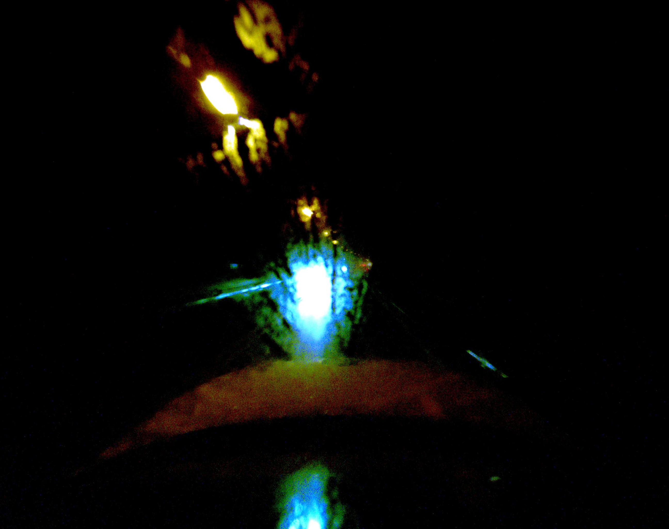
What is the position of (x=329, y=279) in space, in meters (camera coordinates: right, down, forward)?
(-0.97, 1.64, 25.91)

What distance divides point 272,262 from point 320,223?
21.3ft

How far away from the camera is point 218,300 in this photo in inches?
431

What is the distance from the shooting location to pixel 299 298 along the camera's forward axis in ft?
37.5

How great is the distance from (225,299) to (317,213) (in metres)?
8.52

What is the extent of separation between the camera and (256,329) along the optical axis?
5989 mm

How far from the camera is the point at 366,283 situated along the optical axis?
2028cm

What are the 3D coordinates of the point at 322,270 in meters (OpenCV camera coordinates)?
(-1.70, 0.76, 25.34)

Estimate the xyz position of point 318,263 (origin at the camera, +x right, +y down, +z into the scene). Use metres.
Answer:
(-2.06, 0.09, 25.33)

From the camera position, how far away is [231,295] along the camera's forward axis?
1227cm

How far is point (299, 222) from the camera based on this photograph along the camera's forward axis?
20.6 meters

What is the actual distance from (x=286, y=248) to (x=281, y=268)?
9.01ft

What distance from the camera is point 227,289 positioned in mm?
14527

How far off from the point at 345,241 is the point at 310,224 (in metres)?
20.4

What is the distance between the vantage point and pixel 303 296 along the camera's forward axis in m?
12.3

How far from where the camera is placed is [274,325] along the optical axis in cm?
654
